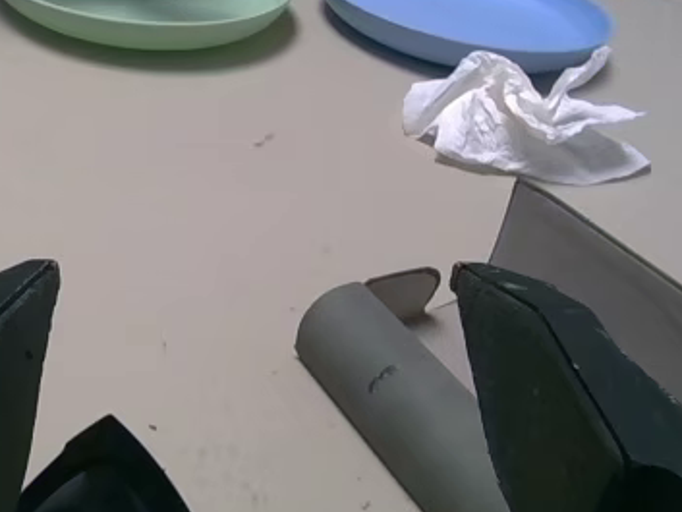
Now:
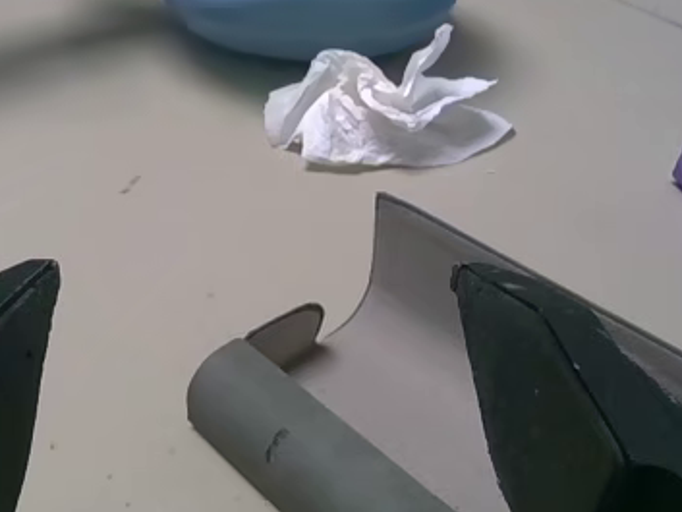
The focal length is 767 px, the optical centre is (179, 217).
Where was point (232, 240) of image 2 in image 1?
[355, 207]
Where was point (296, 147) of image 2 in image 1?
[429, 139]
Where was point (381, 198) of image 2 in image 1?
[521, 183]
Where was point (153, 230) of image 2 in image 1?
[282, 183]
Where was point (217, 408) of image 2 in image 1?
[326, 340]
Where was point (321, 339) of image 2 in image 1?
[432, 307]
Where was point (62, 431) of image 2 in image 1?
[177, 333]
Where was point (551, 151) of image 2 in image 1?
out of view
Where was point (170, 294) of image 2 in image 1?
[291, 241]
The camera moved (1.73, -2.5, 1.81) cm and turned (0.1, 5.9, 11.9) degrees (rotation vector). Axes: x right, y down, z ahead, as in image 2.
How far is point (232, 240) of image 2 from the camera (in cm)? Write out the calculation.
In image 1: (355, 207)
Lens distortion: small
Corrected for the turn = (355, 207) rotated by (-0.1, -5.9, -11.9) degrees = (268, 181)
Disparity in y = 181 - 240 = -59 px
Pixels from centre = 181 - 217 = -36 px
Depth = (focal length * move down - pixels from centre * move ahead) / disparity = (767 * (-2.5) - (-36) * 1.81) / (-59) = (-1917.5 - (-65.16)) / (-59) = -1852.34 / (-59) = 31.4 cm
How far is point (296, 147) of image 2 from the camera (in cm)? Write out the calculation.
In image 1: (429, 139)
Lens distortion: small
Corrected for the turn = (429, 139) rotated by (-0.1, -5.9, -11.9) degrees = (324, 102)
Disparity in y = 102 - 147 = -45 px
Pixels from centre = 102 - 217 = -115 px
Depth = (focal length * move down - pixels from centre * move ahead) / disparity = (767 * (-2.5) - (-115) * 1.81) / (-45) = (-1917.5 - (-208.15)) / (-45) = -1709.35 / (-45) = 38.0 cm
